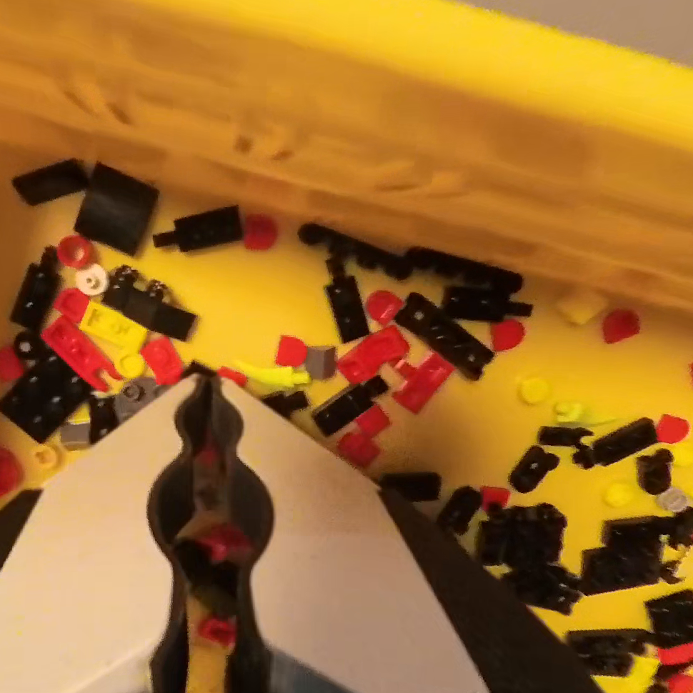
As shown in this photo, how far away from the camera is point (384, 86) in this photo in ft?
0.199

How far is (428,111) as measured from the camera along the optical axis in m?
0.065

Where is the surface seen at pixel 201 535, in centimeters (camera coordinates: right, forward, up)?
(-4.4, 16.3, -5.8)

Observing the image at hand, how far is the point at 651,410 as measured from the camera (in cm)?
18.8

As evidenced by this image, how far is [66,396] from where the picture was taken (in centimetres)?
14.3

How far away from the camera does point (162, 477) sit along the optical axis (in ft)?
0.299

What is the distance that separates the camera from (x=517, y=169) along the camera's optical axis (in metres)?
0.079

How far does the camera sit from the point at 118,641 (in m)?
0.061

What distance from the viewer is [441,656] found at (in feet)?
0.225

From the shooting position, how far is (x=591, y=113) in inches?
2.38

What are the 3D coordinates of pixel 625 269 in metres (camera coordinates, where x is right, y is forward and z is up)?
(0.053, 0.136, 0.013)

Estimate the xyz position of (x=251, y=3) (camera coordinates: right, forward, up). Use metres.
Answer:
(-0.009, 0.051, 0.027)
